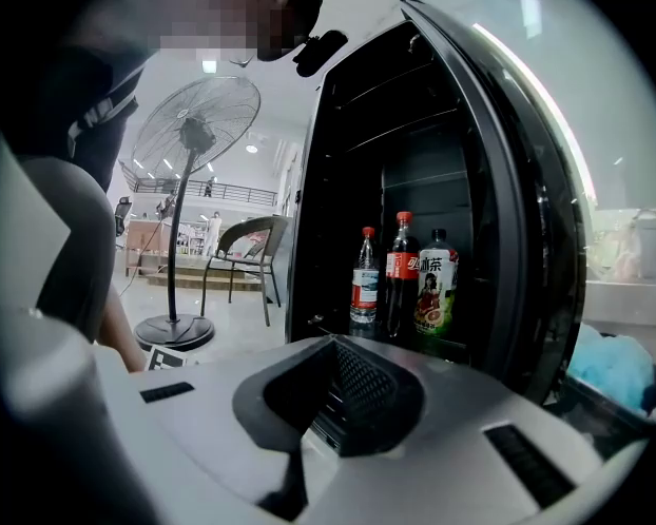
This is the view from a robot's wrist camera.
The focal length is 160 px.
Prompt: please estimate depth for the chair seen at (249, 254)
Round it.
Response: approx. 53in

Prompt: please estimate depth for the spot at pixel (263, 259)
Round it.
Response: approx. 41in

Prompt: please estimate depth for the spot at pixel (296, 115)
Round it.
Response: approx. 95in

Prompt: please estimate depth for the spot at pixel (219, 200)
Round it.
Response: approx. 251in

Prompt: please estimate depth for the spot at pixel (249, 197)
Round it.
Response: approx. 282in

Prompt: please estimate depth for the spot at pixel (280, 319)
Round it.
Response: approx. 43in

